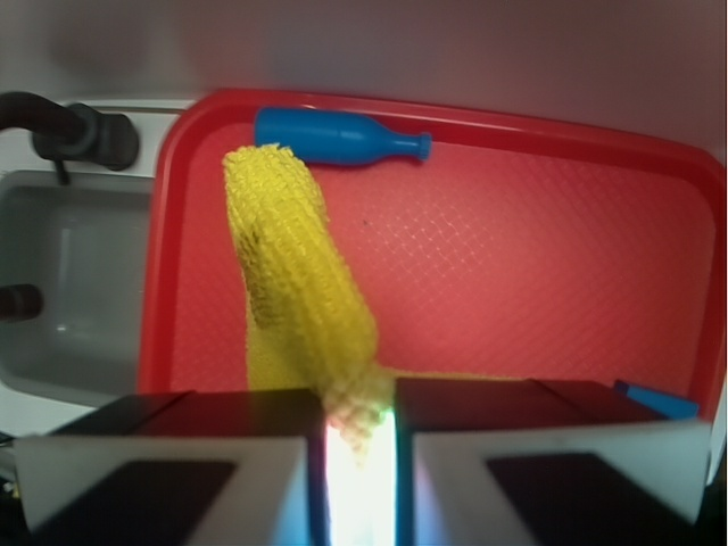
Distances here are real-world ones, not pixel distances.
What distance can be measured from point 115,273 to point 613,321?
0.377 meters

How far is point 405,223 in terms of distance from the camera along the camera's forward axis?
10.37 inches

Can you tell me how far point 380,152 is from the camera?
0.248m

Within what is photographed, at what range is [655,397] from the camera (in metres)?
0.254

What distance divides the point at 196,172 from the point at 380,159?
5.27 inches

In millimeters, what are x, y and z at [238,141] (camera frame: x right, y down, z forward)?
(-78, -99, 269)

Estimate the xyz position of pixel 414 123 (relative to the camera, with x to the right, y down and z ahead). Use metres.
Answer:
(0.047, -0.106, 0.254)

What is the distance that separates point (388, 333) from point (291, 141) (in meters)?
0.147

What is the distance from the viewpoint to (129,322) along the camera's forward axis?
28.8 centimetres

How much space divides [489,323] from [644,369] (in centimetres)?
12.6

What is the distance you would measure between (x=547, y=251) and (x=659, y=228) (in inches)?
3.46

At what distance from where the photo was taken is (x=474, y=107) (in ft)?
0.828

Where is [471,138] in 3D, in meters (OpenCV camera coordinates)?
(0.087, -0.097, 0.255)

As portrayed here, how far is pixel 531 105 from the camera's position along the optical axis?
24.0cm

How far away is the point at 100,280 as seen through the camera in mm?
287

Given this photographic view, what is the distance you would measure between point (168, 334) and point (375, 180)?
18.9cm

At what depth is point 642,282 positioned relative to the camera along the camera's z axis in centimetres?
26.0

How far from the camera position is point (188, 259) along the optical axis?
0.273m
